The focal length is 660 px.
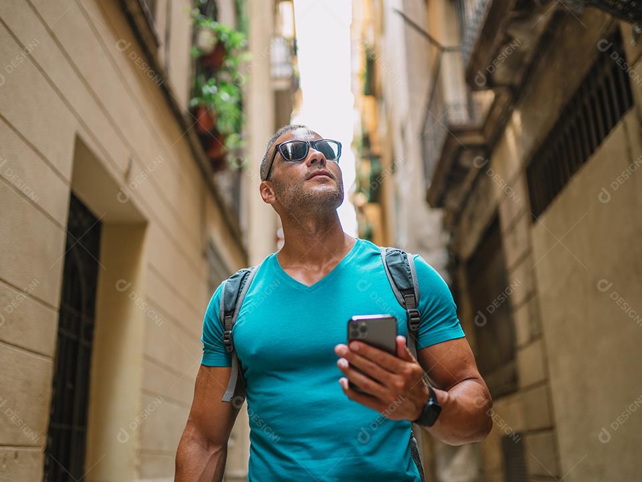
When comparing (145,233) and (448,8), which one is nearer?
(145,233)

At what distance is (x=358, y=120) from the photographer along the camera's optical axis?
39.6 metres

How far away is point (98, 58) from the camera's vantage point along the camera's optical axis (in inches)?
212

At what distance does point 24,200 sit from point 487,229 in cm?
746

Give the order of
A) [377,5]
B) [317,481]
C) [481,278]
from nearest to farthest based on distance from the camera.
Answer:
1. [317,481]
2. [481,278]
3. [377,5]

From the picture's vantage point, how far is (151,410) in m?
6.45

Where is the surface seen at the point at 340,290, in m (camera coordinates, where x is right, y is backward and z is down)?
(0.07, -2.43, 0.18)

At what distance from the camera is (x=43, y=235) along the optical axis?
422 centimetres

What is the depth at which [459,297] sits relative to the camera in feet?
40.3

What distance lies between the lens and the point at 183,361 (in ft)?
26.4

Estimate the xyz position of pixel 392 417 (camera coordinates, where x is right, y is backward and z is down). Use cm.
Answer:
(21, -194, 52)

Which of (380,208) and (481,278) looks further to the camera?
(380,208)

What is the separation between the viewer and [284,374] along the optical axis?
233 centimetres

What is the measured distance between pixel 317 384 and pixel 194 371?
7.05 meters

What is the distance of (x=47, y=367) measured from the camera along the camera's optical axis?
166 inches

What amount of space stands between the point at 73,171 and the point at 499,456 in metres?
7.54

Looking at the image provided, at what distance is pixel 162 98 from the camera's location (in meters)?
7.44

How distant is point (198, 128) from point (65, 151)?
4.27 m

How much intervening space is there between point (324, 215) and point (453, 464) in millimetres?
10455

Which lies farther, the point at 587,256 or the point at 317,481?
the point at 587,256

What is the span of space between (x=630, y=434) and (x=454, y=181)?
6.47m

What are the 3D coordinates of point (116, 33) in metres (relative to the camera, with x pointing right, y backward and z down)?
(-1.83, -5.88, -1.86)

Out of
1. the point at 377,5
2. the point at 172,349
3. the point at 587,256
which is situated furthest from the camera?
the point at 377,5
